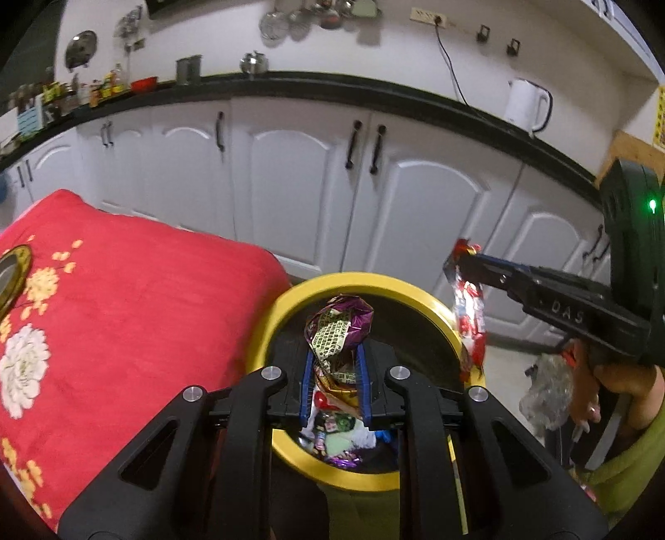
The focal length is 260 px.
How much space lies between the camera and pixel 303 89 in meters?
0.501

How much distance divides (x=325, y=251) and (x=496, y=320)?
2.185ft

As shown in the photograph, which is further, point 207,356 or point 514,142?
point 514,142

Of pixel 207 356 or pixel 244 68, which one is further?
pixel 244 68

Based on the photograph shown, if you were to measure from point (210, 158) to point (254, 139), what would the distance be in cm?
18.5

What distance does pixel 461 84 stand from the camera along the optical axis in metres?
0.768

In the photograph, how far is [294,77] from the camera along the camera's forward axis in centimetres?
92.7

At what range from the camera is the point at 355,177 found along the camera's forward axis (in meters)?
0.630

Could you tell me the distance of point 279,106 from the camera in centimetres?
55.3

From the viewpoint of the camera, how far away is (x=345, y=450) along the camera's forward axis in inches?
13.61

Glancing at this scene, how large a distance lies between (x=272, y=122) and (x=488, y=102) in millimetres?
899

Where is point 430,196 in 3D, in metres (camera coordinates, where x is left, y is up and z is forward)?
(-0.247, 0.171, 0.598)

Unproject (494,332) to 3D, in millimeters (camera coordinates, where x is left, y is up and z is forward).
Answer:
(-625, -261, 817)

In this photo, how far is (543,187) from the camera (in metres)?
0.469

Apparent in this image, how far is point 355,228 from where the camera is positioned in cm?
72.3

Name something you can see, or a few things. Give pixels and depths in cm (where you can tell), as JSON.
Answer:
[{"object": "red wrapper", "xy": [469, 316]}, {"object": "crumpled clear plastic bag", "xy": [549, 394]}, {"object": "red flowered cloth", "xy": [125, 316], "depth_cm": 17.9}]

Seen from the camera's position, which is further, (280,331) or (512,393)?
(512,393)

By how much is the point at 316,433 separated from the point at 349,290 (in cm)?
24.3
